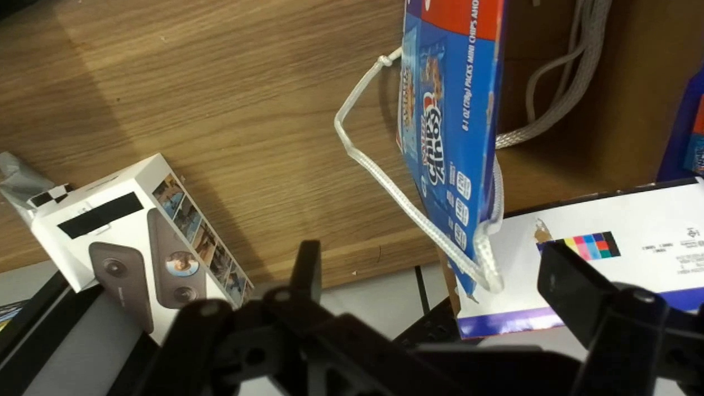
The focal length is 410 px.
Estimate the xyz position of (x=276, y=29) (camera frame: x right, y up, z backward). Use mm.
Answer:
(-66, 148, -360)

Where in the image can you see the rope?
(400, 201)

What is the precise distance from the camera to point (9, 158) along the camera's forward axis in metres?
0.415

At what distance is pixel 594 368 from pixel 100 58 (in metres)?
0.433

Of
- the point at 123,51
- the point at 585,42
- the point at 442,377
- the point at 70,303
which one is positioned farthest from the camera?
the point at 70,303

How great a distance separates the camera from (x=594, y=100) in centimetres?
35.0

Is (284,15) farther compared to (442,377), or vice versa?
(284,15)

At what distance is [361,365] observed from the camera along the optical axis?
8.1cm

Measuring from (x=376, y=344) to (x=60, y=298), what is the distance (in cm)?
42.9

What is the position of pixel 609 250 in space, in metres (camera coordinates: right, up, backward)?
(0.139, -0.028, -0.220)

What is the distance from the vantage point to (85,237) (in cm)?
39.8

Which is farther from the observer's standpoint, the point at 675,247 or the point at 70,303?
the point at 70,303

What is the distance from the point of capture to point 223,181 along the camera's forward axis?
433mm

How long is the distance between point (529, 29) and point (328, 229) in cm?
27.8

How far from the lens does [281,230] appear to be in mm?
463

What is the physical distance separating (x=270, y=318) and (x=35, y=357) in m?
0.369

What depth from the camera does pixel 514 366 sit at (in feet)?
0.295

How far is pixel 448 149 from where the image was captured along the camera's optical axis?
0.653 ft
